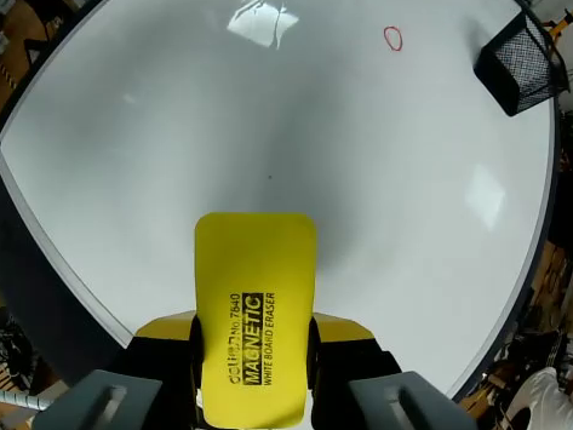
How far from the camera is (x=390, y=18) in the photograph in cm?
18.5

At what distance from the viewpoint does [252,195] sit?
0.168 meters

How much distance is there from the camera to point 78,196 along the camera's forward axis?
0.518 feet

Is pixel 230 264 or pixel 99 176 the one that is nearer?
pixel 230 264

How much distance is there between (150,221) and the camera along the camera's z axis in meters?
0.163

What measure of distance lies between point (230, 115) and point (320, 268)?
0.124 meters

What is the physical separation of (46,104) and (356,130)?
0.303m

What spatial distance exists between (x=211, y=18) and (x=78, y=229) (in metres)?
0.219

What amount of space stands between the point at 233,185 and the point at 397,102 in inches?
5.78

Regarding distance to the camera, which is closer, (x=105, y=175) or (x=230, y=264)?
(x=230, y=264)

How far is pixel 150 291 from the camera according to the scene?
0.160 metres

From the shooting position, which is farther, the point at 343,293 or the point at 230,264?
the point at 343,293

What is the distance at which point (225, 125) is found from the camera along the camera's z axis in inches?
6.66

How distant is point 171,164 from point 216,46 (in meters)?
0.106

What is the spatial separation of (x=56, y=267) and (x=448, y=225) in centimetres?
33.6

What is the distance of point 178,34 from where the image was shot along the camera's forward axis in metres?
0.170

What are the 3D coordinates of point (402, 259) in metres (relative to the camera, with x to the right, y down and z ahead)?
(0.087, 0.033, 0.174)

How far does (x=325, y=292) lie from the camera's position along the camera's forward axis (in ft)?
0.555

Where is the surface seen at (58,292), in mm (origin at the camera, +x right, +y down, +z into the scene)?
(-200, 74, 152)

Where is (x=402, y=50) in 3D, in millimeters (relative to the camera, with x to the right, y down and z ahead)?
(114, -149, 183)

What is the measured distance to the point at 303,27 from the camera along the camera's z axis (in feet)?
0.582
